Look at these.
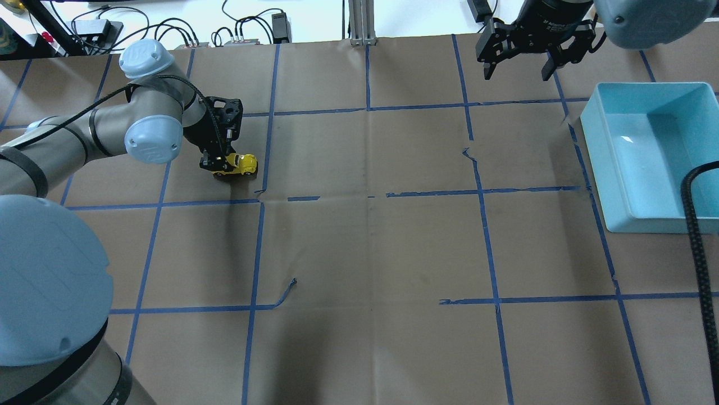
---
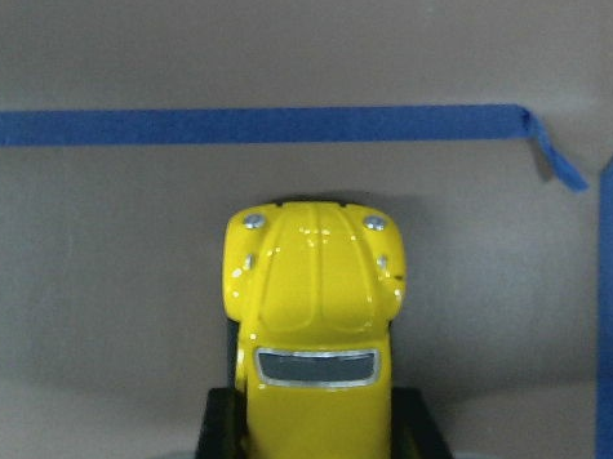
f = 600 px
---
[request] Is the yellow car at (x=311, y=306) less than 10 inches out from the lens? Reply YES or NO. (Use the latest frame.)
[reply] YES
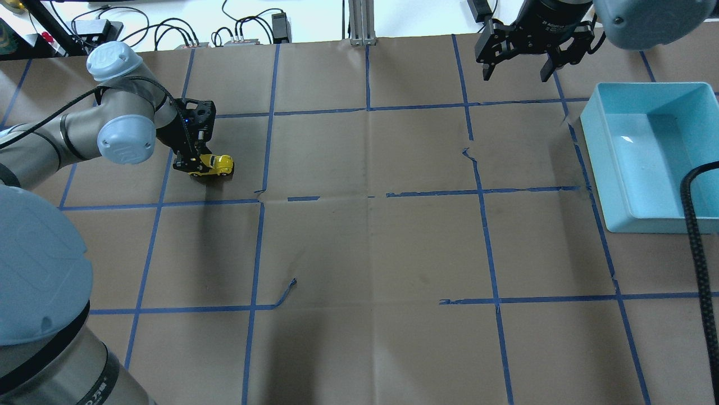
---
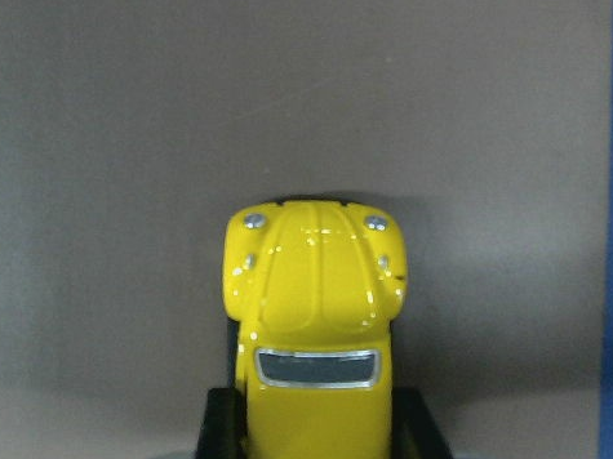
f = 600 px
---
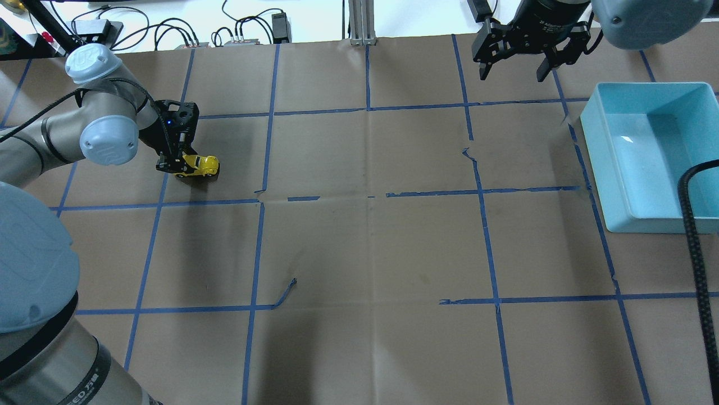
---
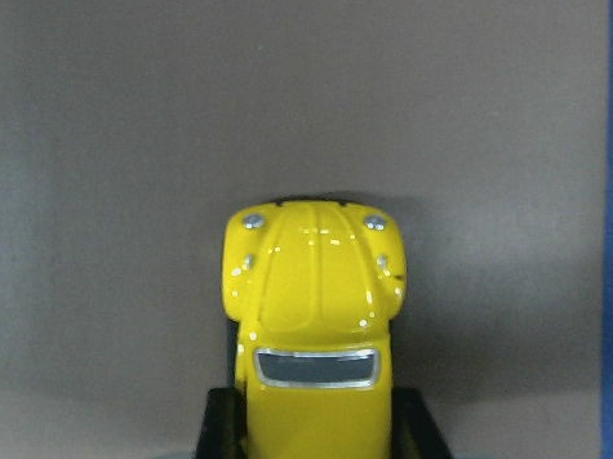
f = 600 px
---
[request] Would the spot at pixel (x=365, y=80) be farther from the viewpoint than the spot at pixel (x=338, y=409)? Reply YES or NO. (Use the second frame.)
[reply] YES
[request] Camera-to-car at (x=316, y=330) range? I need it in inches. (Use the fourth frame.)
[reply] 5.6 inches
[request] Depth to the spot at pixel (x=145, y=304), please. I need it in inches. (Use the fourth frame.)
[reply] 6.8 inches
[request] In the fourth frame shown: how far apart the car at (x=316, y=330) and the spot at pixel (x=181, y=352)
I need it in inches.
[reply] 2.1 inches
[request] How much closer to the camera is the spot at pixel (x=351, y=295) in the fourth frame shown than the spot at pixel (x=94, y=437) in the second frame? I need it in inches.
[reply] 1.3 inches
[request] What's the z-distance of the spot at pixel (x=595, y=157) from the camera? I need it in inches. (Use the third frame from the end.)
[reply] 7.0 inches
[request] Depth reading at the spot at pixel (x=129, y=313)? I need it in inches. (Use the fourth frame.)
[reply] 6.8 inches
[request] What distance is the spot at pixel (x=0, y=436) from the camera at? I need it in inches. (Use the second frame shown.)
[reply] 7.0 inches
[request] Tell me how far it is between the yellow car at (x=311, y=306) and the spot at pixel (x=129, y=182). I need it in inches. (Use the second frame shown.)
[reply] 2.7 inches
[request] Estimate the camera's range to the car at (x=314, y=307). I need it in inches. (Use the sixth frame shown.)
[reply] 5.7 inches
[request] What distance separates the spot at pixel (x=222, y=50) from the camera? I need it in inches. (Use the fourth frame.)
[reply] 6.6 inches
